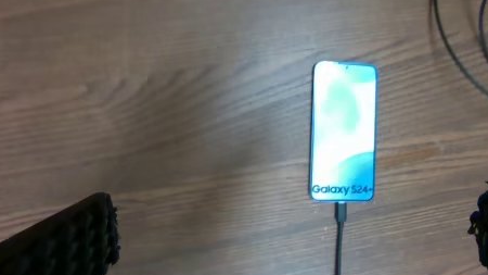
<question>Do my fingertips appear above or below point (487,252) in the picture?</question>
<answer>above</answer>
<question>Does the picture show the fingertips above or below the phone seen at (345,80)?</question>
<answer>below</answer>
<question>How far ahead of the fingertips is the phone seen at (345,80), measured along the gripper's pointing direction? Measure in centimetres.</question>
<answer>30.1</answer>
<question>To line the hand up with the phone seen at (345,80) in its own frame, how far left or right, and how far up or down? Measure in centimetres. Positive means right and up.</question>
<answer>(6.7, -10.1)</answer>
